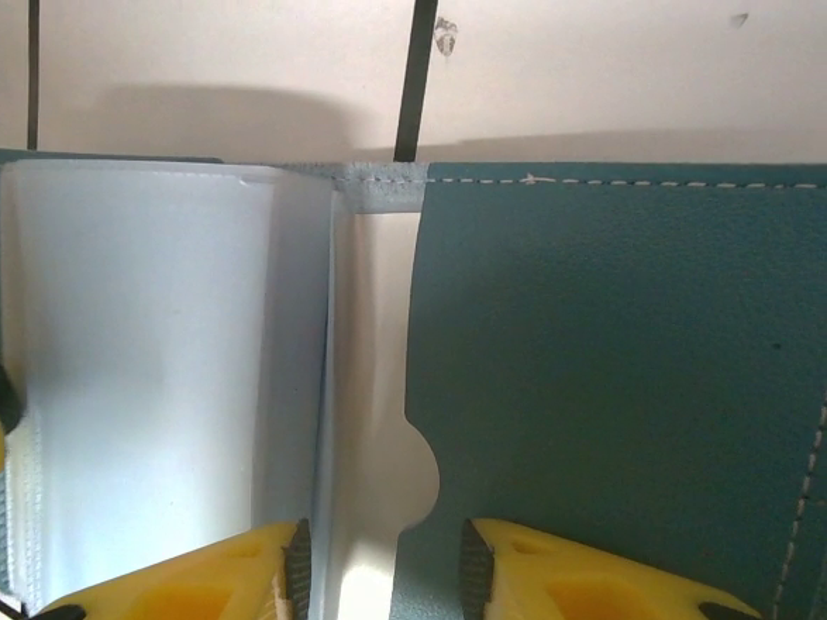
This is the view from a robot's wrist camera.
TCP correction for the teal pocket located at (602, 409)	32mm to the right; 27mm up
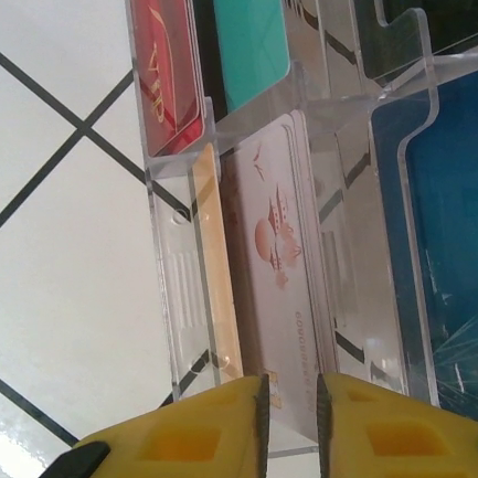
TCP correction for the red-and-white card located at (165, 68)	45mm to the left; 58mm up
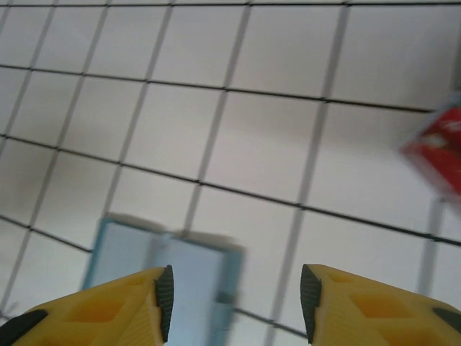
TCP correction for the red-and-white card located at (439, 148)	146mm to the right; 1mm up
